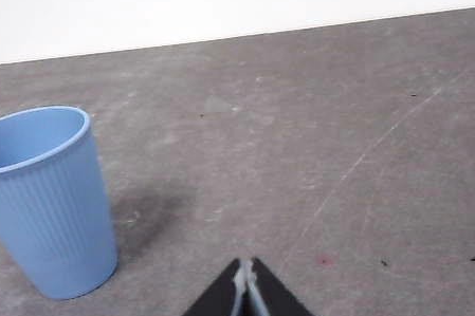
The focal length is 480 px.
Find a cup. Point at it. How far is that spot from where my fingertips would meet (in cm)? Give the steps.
Where the fingertips would meet: pixel (245, 270), depth ≈ 13.4 cm
Cup: pixel (24, 168), depth ≈ 25.1 cm
Ahead = object depth - fingertip depth = 25.1 - 13.4 = 11.7 cm
Right of the fingertips ≈ -11.6 cm
Down from the fingertips ≈ -3.1 cm
Distance = √(ahead² + right² + down²) = √(11.7² + (-11.6)² + (-3.1)²) = 16.8 cm
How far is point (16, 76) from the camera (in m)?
0.742
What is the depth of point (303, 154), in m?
0.415
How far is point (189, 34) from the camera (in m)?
0.755
